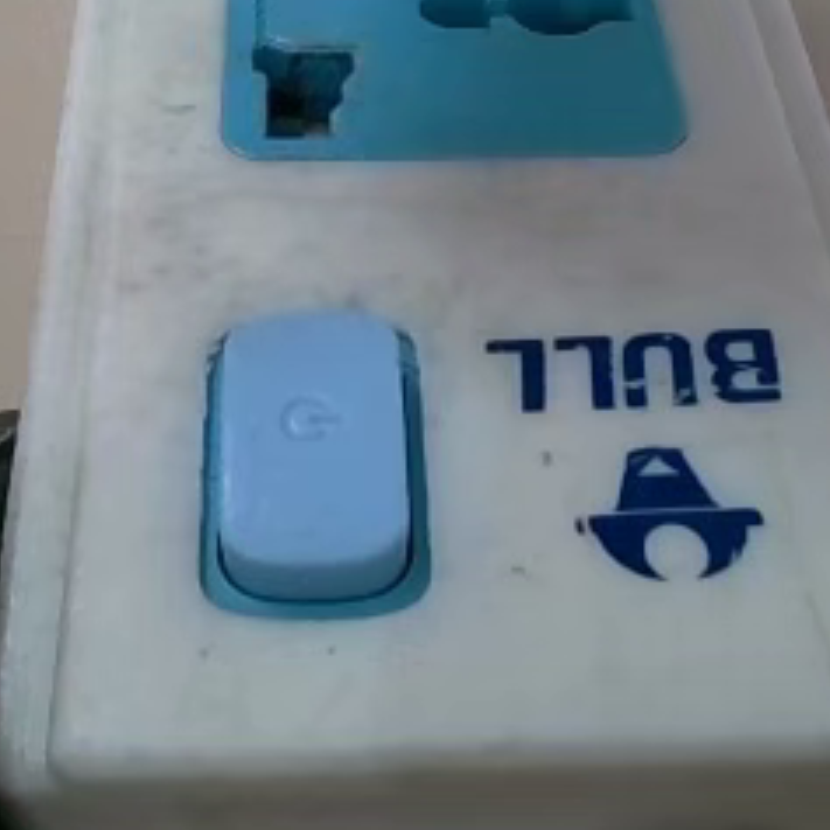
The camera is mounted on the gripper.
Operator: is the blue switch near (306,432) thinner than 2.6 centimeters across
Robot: yes
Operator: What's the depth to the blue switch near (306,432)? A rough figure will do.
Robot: approx. 8 centimeters
